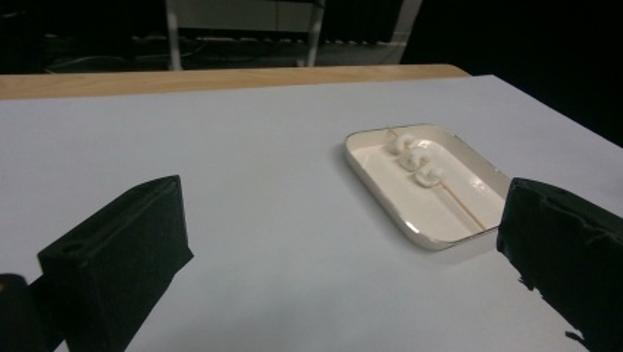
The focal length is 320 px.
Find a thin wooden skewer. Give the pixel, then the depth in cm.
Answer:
(462, 206), 30.4 cm

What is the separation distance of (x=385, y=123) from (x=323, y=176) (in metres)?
0.15

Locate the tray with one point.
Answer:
(375, 176)

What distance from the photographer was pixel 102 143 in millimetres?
286

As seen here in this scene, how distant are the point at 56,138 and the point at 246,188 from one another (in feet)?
0.57

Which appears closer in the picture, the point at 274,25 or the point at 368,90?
the point at 368,90

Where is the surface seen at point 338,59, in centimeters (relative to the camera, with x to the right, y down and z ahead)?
(18.5, -80.5, 218.8)

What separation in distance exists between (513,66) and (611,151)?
0.60 meters

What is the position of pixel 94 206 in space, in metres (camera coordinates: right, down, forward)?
(-0.160, 0.022, 0.234)

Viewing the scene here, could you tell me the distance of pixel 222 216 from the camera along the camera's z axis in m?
0.25

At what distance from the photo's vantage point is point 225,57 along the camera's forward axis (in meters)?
1.86

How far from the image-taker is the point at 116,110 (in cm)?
32.5

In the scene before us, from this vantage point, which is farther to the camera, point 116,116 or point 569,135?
point 569,135

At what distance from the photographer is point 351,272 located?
0.23 metres

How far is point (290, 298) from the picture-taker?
8.16 inches

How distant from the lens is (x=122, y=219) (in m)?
0.07

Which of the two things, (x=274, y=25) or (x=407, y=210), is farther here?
(x=274, y=25)

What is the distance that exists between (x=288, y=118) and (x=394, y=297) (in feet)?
0.76

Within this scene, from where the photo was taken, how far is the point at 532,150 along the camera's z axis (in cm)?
42.3
